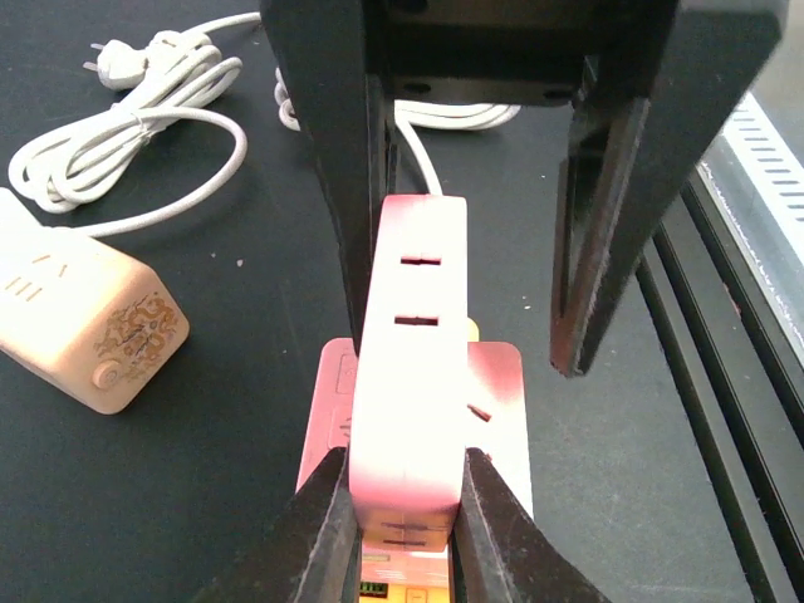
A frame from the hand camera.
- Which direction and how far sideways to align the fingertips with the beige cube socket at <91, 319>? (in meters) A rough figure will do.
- 0.13 m left, approximately.
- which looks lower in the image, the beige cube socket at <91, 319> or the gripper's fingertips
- The gripper's fingertips are lower in the image.
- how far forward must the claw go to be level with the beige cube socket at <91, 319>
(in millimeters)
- That'd be 99 mm.
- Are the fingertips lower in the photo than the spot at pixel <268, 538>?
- No.
